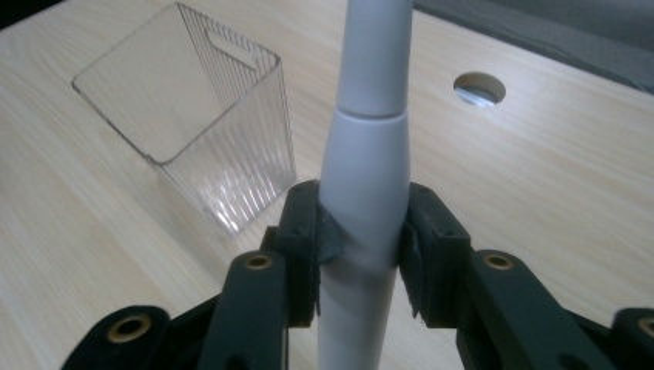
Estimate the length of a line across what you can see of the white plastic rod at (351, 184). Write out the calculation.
True size: about 2.2 cm
Edges: (321, 184), (407, 185)
Apparent size = sqrt((407 - 321)^2 + (185 - 184)^2) = 86 px
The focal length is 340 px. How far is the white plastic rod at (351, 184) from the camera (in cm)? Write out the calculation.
Distance = focal length * true size / apparent size = 340 * 2.2 / 86 = 8.7 cm
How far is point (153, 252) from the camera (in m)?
0.258
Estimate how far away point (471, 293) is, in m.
0.068
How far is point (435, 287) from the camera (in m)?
0.076
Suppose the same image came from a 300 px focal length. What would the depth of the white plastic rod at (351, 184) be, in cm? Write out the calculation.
Distance = focal length * true size / apparent size = 300 * 2.2 / 86 = 7.7 cm
